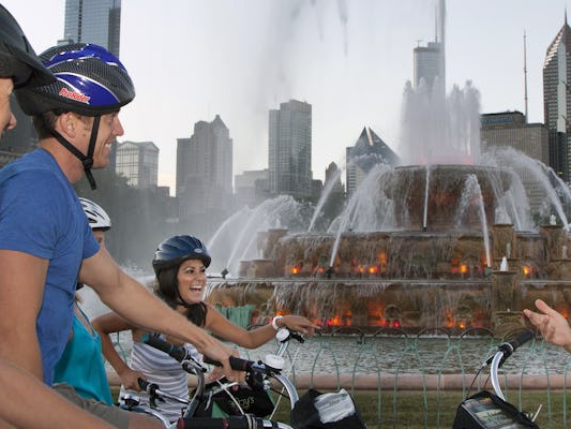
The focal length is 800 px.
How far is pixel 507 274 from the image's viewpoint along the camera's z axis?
65.3 ft

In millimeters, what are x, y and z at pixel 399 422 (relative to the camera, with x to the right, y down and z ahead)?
(1159, 2115, 8134)

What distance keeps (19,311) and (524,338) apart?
2.02m

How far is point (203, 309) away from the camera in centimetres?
510

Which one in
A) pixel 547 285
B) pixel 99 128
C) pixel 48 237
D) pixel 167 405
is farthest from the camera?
pixel 547 285

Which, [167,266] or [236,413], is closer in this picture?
[236,413]

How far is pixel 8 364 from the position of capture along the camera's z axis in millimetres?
1835

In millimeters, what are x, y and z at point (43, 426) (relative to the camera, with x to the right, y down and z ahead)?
(-533, 466, 1760)

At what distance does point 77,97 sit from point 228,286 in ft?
61.4

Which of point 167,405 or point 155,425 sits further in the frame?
point 167,405

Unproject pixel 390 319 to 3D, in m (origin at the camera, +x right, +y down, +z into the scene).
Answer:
(2.69, 2.67, 20.41)

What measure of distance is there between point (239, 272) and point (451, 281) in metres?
8.33

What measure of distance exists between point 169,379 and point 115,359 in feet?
1.54

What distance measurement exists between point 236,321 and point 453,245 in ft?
23.9

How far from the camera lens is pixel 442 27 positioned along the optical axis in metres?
41.3

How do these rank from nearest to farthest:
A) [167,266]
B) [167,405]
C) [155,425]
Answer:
[155,425], [167,405], [167,266]

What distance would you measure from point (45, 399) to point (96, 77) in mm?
1539

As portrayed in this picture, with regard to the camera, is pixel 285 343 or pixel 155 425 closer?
pixel 155 425

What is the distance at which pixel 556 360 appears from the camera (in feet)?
48.2

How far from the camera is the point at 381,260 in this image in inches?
955

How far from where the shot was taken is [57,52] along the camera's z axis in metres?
3.15

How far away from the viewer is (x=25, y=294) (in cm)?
241

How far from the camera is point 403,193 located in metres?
31.7
